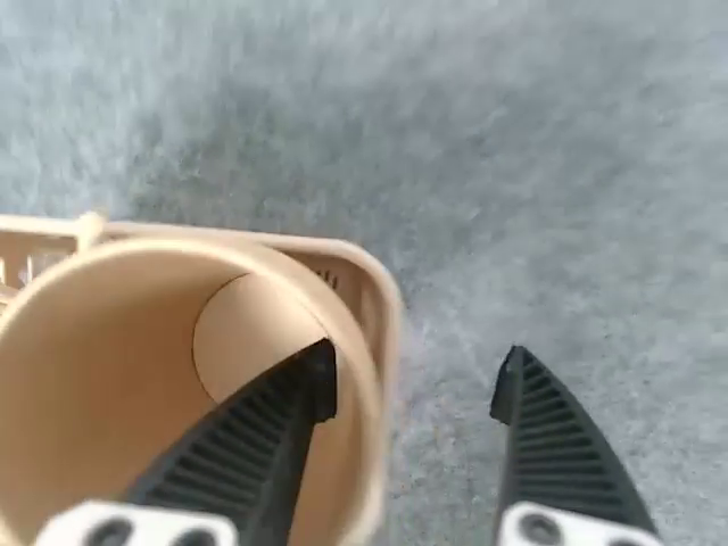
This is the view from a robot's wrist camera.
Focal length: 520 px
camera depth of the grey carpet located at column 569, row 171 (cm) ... 26.7
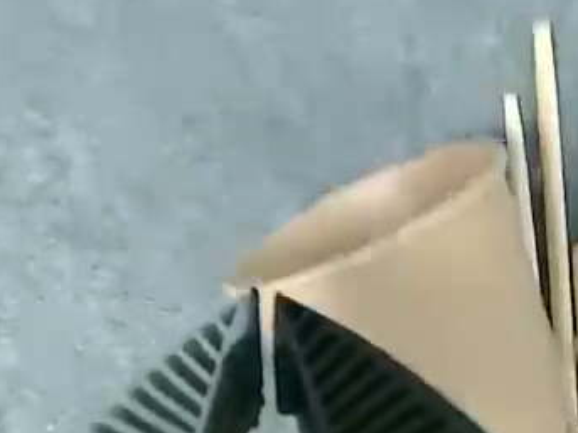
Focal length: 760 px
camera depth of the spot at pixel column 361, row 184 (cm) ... 23.2
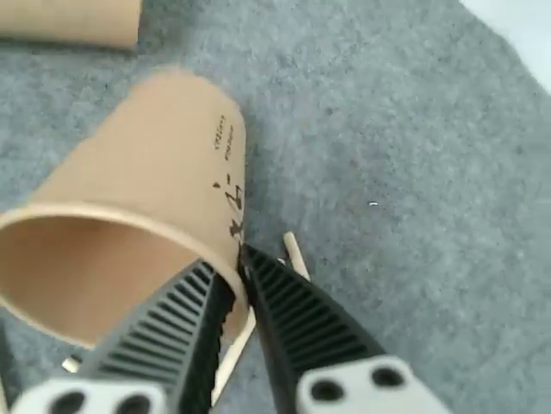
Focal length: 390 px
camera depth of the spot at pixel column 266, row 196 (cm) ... 19.4
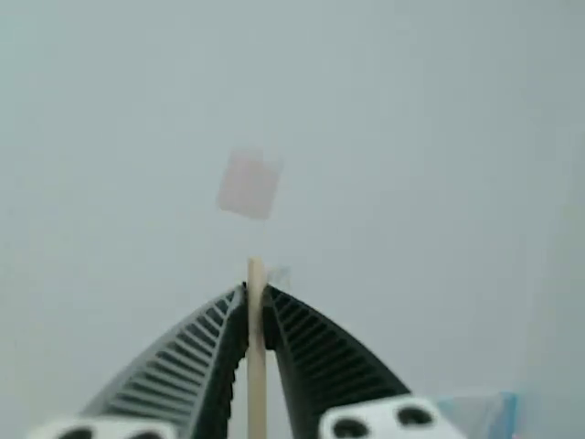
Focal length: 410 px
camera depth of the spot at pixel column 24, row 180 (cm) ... 31.1
